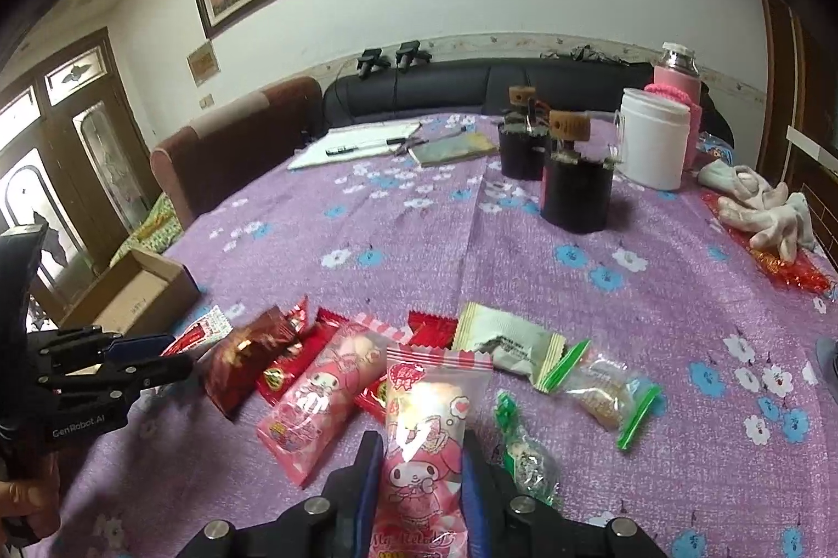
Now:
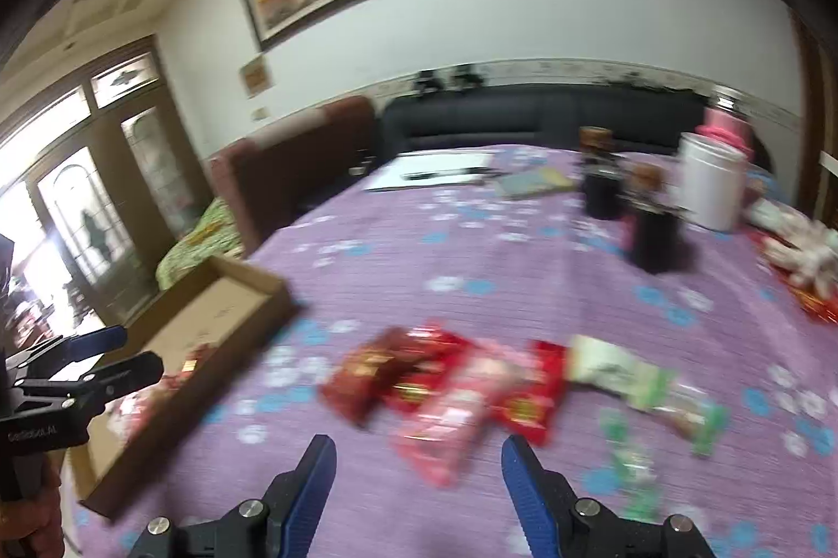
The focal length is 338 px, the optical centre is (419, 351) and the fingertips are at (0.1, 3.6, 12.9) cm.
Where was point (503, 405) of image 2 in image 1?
[367, 390]
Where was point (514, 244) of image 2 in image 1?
[416, 210]
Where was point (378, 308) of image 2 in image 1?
[268, 289]
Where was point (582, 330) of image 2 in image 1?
[476, 297]
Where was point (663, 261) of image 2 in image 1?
[590, 220]
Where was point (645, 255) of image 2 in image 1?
[565, 212]
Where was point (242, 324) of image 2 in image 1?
[140, 316]
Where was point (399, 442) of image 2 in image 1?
[263, 433]
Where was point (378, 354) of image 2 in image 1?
[245, 338]
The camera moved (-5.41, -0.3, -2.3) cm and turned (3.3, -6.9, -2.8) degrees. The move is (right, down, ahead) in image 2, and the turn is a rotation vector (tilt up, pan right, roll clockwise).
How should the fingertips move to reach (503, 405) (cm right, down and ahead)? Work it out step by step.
In image 1: (367, 390)
Lens distortion: small
Without the rotation = (367, 390) rotated by (-3.3, 6.9, 2.8) degrees = (406, 408)
Parallax in x = 406 - 503 = -97 px
Pixels from centre = 406 - 419 = -13 px
Depth = (focal length * move right - pixels from centre * move ahead) / parallax = (338 * (-5.41) - (-13) * (-2.3)) / (-97) = (-1828.58 - 29.9) / (-97) = -1858.48 / (-97) = 19.2 cm
Right of the camera = (x - centre x) * depth / focal length = (503 - 419) * 19.2 / 338 = 4.8 cm
Down from the camera = (y - centre y) * depth / focal length = (405 - 351) * 19.2 / 338 = 3.1 cm
Offset = (right, down, depth) - fingertips = (4.8, 3.1, 19.2) - (0.1, 3.6, 12.9) = (4.7, -0.5, 6.3) cm
Between the fingers? no
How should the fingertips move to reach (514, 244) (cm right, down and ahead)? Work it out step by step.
In image 1: (416, 210)
Lens distortion: too large to triangulate
Depth: about 31.3 cm
Right of the camera: about 9.3 cm
Down from the camera: about -10.6 cm
Offset = (right, down, depth) - fingertips = (9.3, -10.6, 31.3) - (0.1, 3.6, 12.9) = (9.2, -14.2, 18.4) cm
Between the fingers? no
